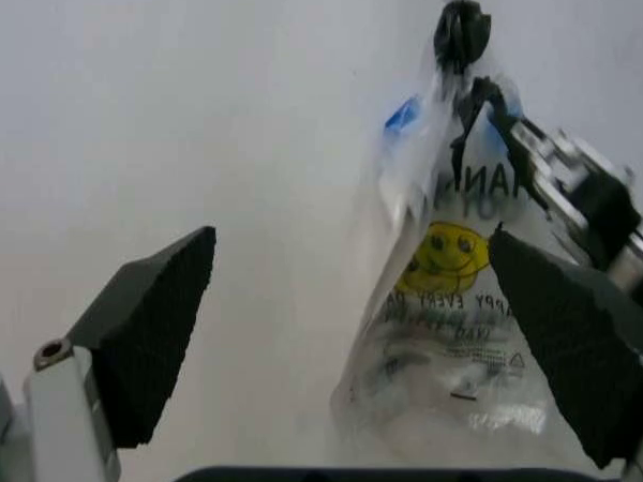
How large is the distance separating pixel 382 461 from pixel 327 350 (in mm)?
171

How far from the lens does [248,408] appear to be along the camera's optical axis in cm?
50.4

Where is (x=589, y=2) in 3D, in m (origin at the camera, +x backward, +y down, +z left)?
(-0.470, -0.245, -0.369)

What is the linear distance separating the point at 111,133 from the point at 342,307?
1.115 ft

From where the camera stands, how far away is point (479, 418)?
0.505 meters

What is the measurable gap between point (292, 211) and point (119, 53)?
0.813ft

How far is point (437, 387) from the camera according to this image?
513 mm

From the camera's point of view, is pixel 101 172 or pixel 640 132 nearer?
pixel 101 172

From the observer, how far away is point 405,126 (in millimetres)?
448

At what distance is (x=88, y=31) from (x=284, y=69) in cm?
22.7

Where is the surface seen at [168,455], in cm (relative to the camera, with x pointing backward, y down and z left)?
(-50.1, 23.3, 22.0)

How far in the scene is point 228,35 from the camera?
16.46 inches

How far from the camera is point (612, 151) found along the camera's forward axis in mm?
512

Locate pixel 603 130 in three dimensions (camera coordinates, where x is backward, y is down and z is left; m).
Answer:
(-0.505, -0.122, -0.416)

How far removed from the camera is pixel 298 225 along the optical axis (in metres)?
0.469

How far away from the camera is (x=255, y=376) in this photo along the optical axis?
1.633 feet

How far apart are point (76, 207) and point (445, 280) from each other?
486 mm

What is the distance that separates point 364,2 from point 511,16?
0.202m

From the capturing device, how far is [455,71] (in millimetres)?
429

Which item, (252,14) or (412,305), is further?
(412,305)
